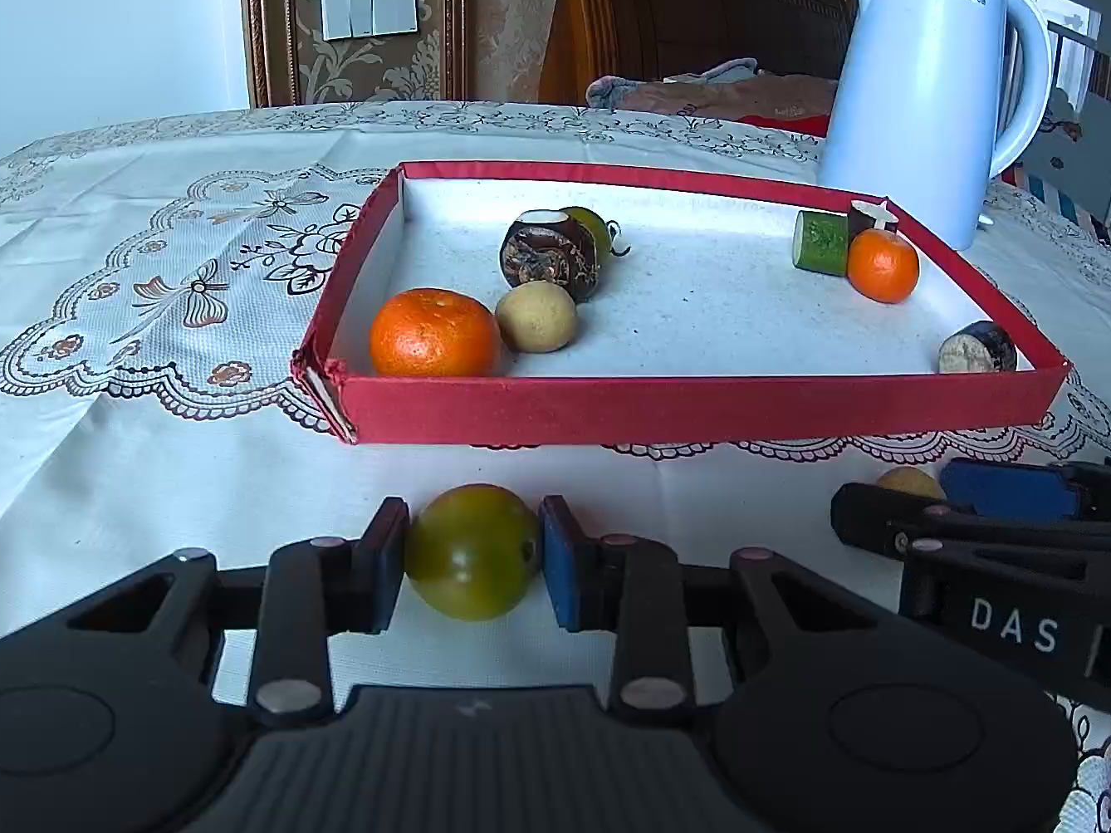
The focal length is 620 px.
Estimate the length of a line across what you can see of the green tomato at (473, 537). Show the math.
Physical size ≈ 3.3 cm
Endpoints: (469, 621), (476, 484)
Size in pixels = √((476 - 469)² + (621 - 484)²) = 137 px
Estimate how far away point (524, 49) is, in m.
1.203
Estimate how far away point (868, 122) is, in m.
0.379
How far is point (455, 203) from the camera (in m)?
0.344
